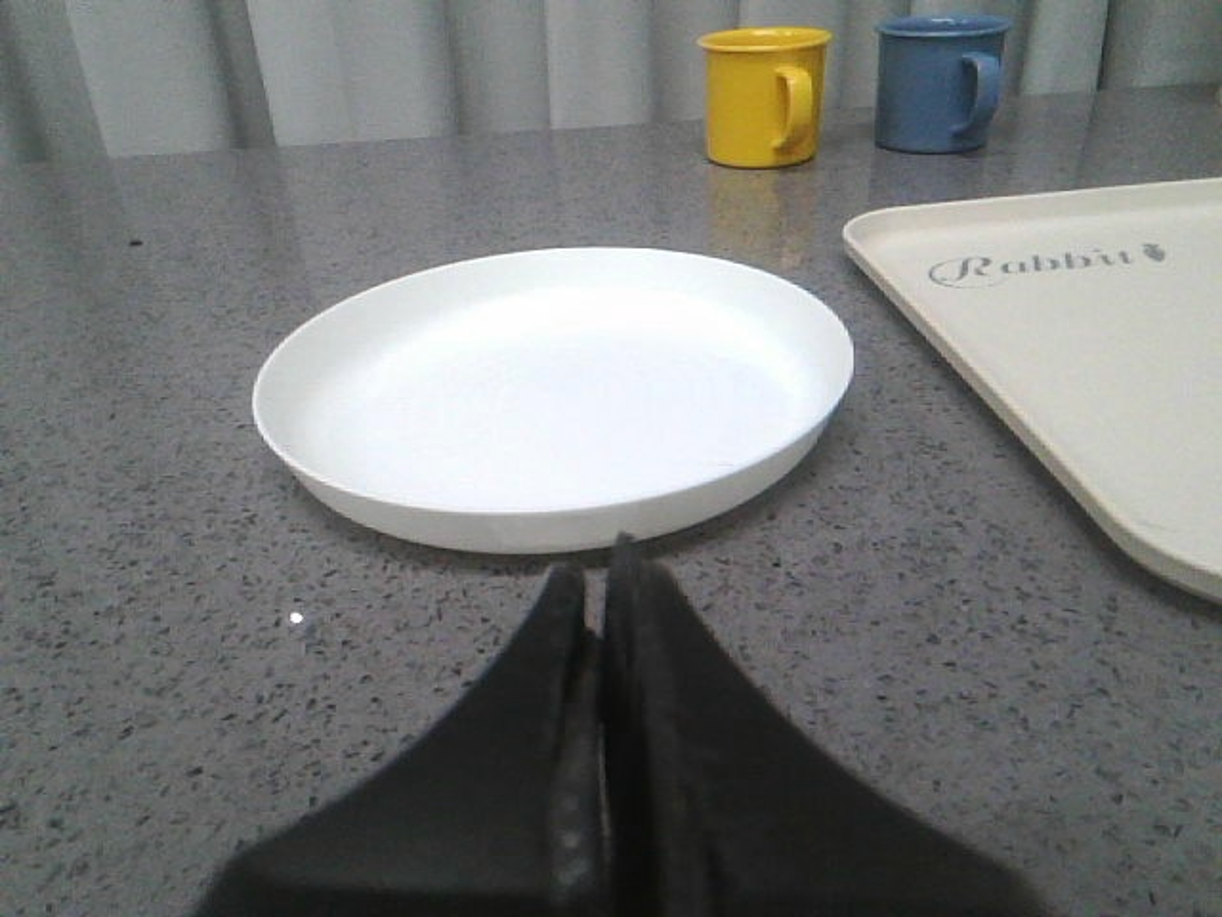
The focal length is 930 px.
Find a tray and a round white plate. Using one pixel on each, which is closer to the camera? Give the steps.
Tray: pixel (1072, 304), depth ≈ 34.3 cm
Round white plate: pixel (558, 400), depth ≈ 30.8 cm
Compare the depths: 30.8 < 34.3
Closer: round white plate
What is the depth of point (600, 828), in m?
0.075
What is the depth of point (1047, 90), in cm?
69.8
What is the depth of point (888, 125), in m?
0.575
